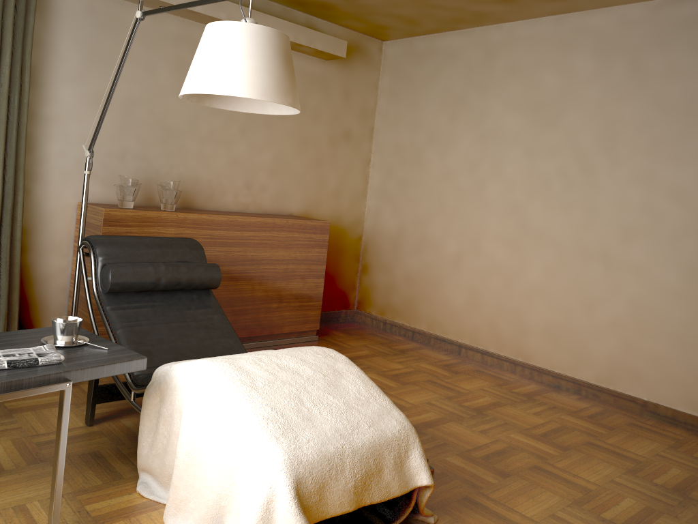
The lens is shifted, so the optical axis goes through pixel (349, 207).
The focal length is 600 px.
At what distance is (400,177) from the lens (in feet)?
16.6

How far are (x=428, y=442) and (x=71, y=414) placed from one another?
1.64 metres

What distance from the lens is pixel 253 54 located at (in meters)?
2.08

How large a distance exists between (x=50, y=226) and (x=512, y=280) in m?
3.02

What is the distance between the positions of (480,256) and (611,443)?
5.44ft

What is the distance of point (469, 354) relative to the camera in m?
4.44

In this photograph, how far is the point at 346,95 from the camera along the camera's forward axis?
5.06m

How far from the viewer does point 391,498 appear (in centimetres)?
190

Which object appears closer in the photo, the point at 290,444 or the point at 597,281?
the point at 290,444

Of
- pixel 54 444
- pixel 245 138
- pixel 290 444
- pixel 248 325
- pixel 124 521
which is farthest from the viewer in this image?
pixel 245 138

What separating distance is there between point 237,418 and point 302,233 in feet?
8.32

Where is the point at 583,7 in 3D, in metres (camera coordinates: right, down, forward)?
(1.52, -1.29, 3.90)

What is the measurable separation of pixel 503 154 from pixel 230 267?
2.08 m

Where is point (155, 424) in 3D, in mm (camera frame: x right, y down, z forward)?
(-693, 772, 2150)

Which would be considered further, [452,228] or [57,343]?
[452,228]

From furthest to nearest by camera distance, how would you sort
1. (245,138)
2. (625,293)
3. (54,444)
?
1. (245,138)
2. (625,293)
3. (54,444)

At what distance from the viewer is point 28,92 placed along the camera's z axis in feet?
10.6

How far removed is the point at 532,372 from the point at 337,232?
6.32ft

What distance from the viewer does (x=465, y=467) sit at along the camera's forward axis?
2.61 m

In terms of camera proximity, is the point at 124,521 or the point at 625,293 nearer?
the point at 124,521

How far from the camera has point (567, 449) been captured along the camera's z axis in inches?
115

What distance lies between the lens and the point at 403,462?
1.96 m

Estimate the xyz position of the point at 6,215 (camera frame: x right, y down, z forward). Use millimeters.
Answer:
(-1777, 39, 3124)
